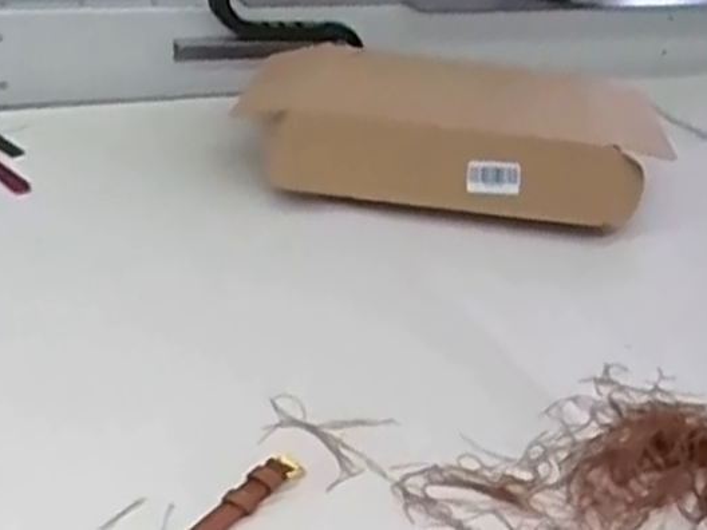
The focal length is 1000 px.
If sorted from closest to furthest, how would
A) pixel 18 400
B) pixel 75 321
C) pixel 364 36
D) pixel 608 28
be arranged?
pixel 18 400, pixel 75 321, pixel 364 36, pixel 608 28

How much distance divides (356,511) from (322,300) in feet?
0.71

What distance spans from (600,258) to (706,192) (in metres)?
0.26

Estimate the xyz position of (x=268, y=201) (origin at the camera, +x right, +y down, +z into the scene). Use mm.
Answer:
(-80, -60, 950)

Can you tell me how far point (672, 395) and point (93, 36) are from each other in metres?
0.73

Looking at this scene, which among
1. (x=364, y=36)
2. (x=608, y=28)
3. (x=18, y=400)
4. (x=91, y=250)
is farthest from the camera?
(x=608, y=28)

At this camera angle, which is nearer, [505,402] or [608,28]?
[505,402]

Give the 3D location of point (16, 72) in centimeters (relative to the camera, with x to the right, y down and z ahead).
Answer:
(-36.0, -20.5, 108.5)

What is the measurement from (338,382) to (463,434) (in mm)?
98

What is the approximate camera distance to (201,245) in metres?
0.86

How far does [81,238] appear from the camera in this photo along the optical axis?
87.4 centimetres

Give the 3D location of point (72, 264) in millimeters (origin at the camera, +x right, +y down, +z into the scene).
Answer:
(-229, -1, 826)

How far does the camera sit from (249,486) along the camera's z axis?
0.60 meters

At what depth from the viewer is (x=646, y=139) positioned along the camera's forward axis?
105.0 centimetres

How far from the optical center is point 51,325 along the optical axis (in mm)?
744

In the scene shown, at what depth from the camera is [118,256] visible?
83.0 cm

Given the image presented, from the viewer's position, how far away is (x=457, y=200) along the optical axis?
924mm

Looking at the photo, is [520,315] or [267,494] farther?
[520,315]

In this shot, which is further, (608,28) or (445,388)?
(608,28)

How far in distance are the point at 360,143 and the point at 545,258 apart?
19.9cm

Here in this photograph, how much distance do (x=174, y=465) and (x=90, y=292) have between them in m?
0.21

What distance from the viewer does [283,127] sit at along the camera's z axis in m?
0.93

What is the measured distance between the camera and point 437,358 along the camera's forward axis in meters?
0.72
